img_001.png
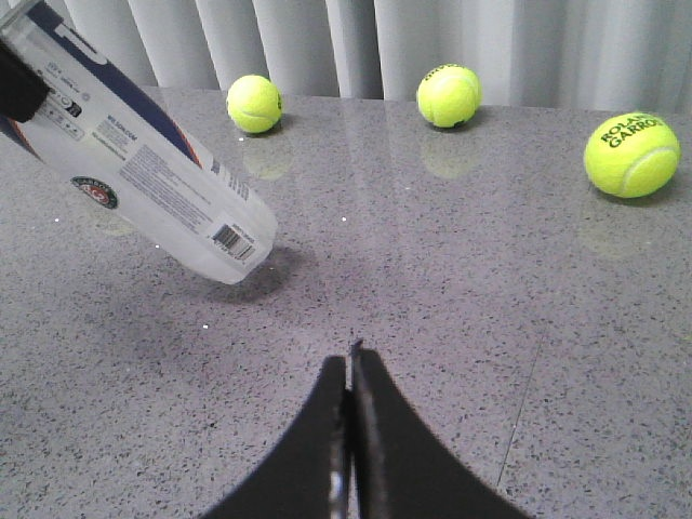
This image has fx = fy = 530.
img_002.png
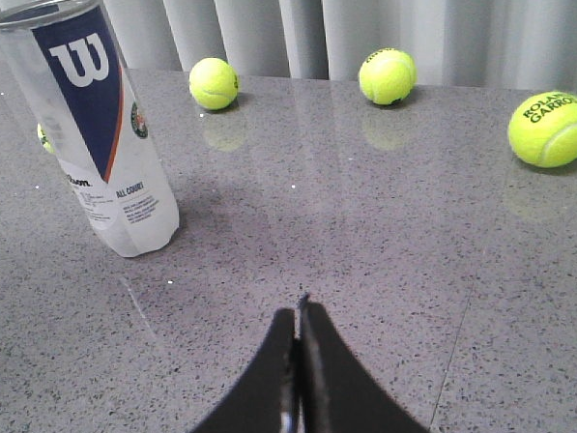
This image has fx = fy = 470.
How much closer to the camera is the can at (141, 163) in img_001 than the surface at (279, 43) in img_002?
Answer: 40.1 centimetres
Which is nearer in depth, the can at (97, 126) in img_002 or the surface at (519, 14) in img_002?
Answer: the can at (97, 126) in img_002
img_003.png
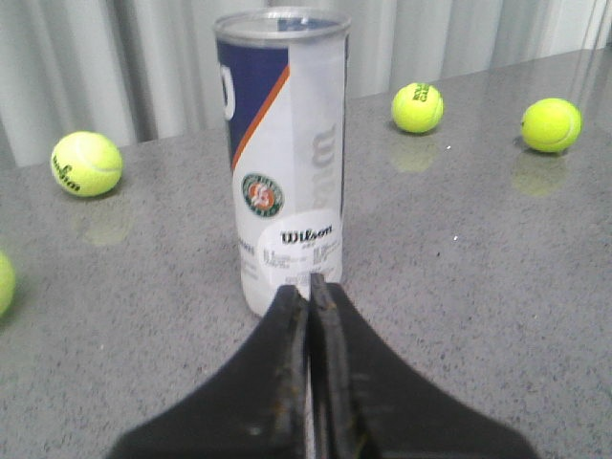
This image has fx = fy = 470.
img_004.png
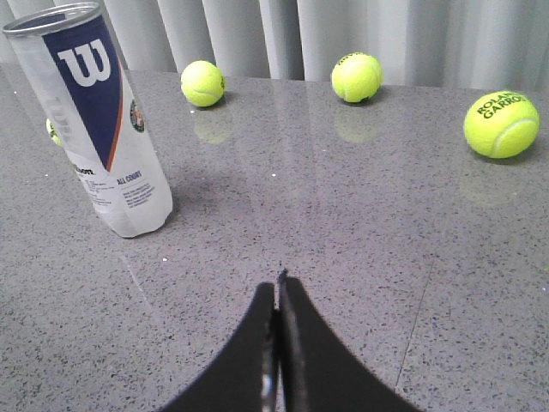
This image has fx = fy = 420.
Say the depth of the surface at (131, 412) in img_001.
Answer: approx. 34.3 centimetres
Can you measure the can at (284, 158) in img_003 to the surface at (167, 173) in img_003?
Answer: approx. 33.2 centimetres
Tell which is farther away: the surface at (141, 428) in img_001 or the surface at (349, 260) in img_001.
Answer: the surface at (349, 260) in img_001
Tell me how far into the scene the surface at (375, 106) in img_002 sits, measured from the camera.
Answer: approx. 60.2 centimetres
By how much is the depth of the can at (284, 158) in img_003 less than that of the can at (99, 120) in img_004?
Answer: 8.3 centimetres
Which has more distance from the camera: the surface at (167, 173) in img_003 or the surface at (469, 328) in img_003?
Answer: the surface at (167, 173) in img_003
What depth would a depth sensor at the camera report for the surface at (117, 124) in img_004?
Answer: approx. 35.8 centimetres
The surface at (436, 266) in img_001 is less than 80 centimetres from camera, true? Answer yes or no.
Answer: yes
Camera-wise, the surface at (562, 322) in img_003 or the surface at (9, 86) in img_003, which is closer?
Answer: the surface at (562, 322) in img_003
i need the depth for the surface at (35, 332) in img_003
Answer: approx. 34.6 centimetres
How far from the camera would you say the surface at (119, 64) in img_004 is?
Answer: approx. 34.7 centimetres
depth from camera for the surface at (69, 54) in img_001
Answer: approx. 29.1 centimetres
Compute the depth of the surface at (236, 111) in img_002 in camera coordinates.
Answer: approx. 65.2 centimetres
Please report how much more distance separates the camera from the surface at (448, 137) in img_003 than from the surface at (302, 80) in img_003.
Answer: approx. 37.4 centimetres
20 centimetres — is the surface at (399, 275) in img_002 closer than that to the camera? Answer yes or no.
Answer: no
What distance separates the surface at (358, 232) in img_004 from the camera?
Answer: approx. 39.1 centimetres
